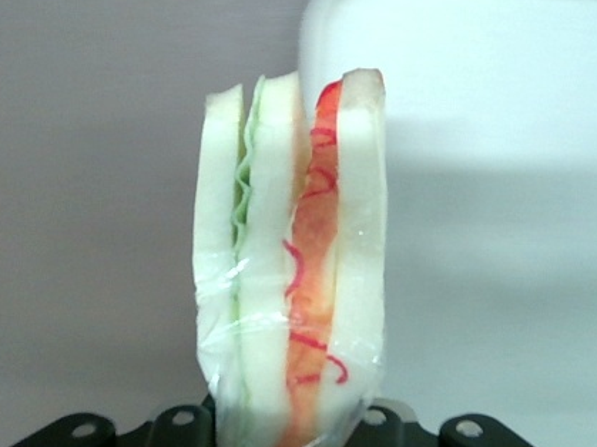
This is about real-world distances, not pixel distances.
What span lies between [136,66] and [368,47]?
0.11m

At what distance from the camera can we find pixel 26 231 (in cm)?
30.2

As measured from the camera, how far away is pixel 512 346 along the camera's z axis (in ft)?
0.92

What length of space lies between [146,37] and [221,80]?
1.65 inches

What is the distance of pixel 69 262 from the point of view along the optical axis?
30.4 centimetres

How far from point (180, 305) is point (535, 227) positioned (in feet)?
0.61

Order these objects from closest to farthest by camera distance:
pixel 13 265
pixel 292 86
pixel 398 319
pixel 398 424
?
pixel 398 424 < pixel 292 86 < pixel 398 319 < pixel 13 265

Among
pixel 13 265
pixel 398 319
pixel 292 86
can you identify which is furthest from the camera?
pixel 13 265

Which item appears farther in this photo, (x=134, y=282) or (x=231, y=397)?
(x=134, y=282)

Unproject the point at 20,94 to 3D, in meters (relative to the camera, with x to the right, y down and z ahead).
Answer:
(-0.139, -0.065, 0.284)

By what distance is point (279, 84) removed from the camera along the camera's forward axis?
5.35 inches

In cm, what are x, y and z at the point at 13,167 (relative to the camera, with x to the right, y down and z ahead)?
(-14.7, -2.9, 29.4)

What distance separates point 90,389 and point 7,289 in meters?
0.07

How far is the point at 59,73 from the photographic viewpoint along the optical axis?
0.28 meters

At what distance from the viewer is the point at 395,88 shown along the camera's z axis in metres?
0.26

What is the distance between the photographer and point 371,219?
120 mm

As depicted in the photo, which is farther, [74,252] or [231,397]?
[74,252]

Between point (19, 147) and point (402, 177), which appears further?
point (19, 147)

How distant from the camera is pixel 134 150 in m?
0.28

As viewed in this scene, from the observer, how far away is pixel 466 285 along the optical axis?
0.28 meters

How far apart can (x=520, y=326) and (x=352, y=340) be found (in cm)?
19.6

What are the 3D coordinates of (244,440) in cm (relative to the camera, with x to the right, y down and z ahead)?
(-1.0, 4.3, 11.2)

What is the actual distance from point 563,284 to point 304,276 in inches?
7.93
